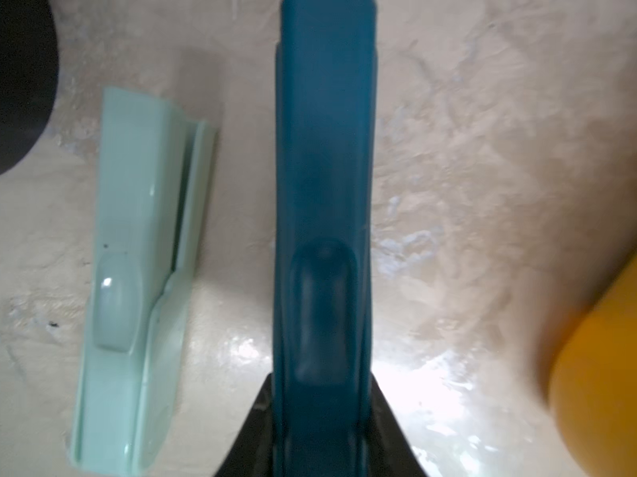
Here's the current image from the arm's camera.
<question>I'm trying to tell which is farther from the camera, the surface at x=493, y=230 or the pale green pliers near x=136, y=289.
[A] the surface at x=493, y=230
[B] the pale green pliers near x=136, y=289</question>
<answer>A</answer>
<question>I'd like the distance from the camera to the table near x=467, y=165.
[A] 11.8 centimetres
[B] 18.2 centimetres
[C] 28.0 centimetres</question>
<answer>A</answer>
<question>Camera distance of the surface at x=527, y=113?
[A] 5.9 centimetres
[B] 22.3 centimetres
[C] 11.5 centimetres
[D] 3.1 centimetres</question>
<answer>C</answer>
